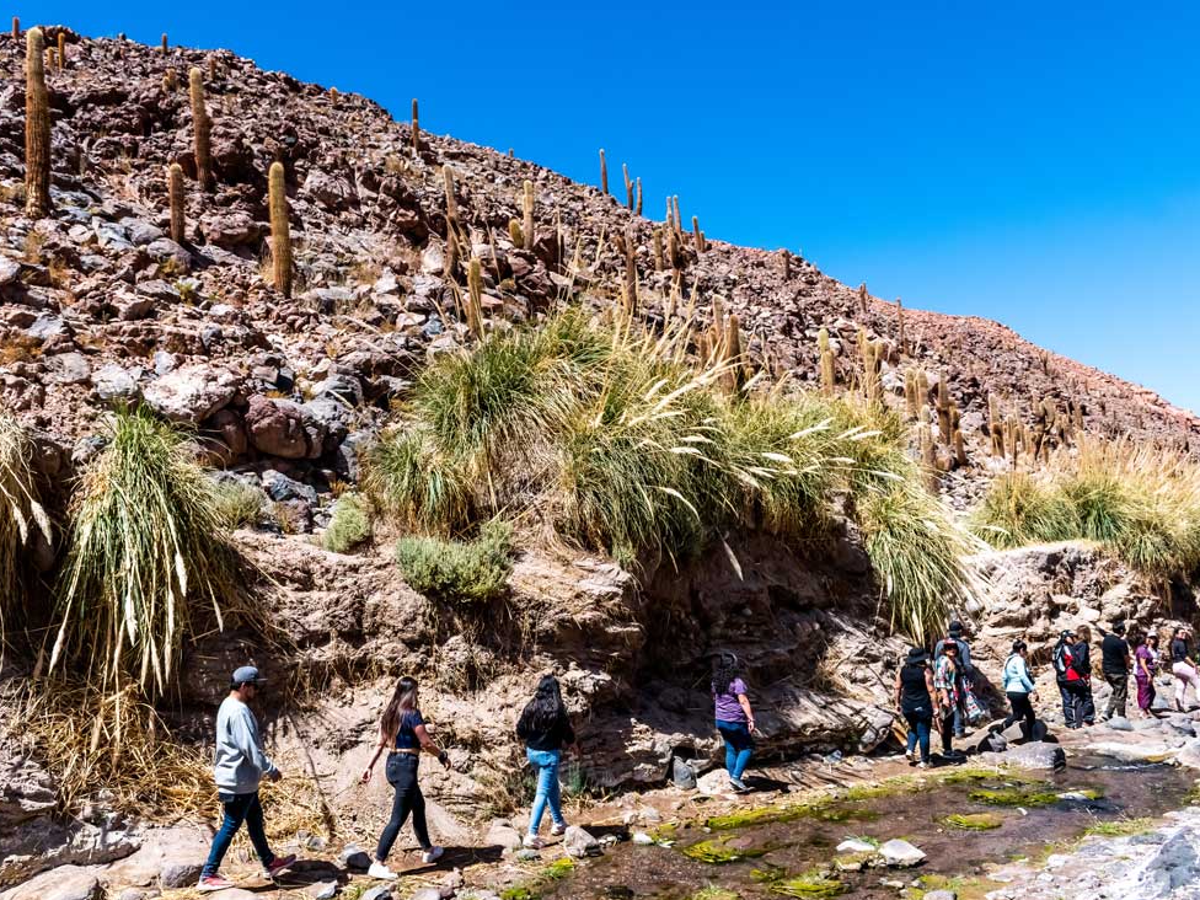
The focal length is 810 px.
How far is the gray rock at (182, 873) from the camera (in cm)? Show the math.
Endpoints: (158, 874), (200, 874)
Actual size ≈ 28.0 cm
Apparent size = 200 - 158 = 42 px
Distance = focal length * actual size / apparent size = 810 * 28.0 / 42 = 540.0 cm
